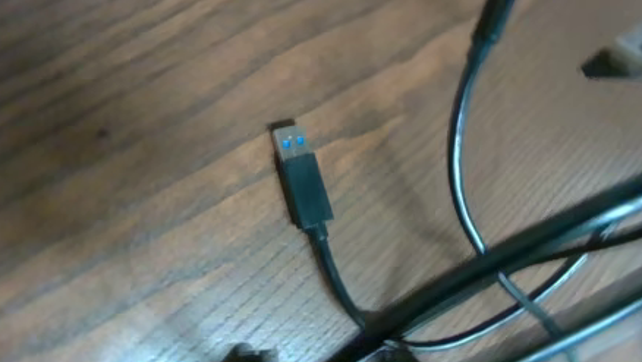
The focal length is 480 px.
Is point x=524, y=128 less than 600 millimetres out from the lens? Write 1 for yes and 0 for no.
1

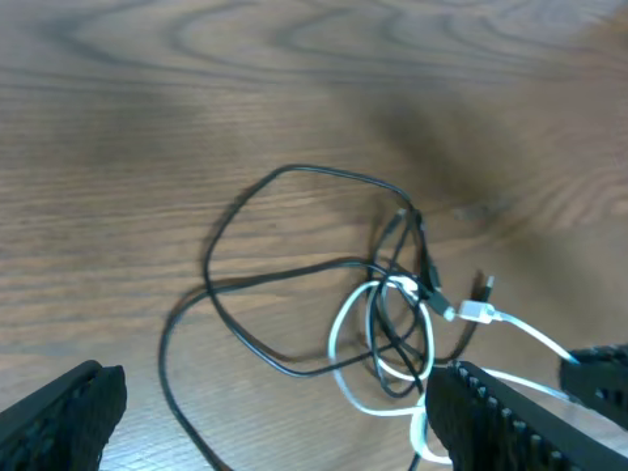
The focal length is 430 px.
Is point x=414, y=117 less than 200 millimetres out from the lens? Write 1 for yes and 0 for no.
0

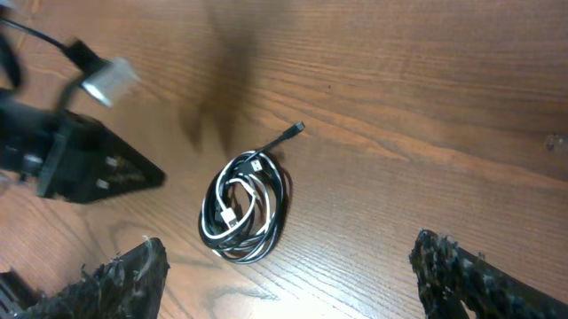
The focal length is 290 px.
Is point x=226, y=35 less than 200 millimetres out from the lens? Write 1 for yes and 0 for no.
0

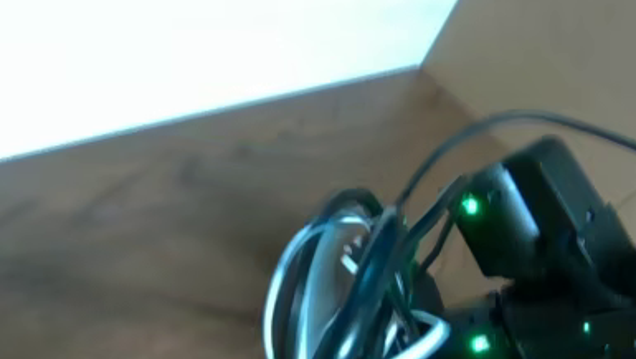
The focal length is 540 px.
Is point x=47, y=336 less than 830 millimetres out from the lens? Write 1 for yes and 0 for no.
1

